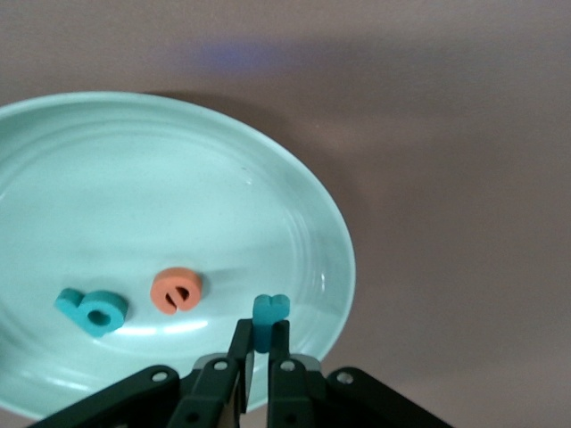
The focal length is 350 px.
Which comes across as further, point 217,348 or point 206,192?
point 217,348

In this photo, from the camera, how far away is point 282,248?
0.597 ft

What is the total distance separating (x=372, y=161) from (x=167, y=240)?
108 millimetres

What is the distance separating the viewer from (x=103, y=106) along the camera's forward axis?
12.7 cm

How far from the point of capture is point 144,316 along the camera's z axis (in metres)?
0.192

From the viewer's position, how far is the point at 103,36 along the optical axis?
128 millimetres

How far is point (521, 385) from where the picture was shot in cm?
28.5

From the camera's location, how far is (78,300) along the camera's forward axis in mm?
175

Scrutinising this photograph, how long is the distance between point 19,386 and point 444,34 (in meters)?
0.272

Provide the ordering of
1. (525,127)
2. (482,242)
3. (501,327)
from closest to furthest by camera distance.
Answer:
(525,127)
(482,242)
(501,327)

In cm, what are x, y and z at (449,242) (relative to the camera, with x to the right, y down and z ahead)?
(9.4, 1.6, 20.0)

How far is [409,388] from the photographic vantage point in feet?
0.868

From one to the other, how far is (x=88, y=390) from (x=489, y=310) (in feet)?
0.853

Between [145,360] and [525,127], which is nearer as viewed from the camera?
[525,127]

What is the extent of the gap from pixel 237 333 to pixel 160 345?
0.282 ft

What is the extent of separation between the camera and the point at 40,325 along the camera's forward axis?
7.17 inches

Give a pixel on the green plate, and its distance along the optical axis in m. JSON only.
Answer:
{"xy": [135, 177], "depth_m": 0.153}

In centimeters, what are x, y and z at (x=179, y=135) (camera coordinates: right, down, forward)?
(-4.5, -3.4, 14.5)
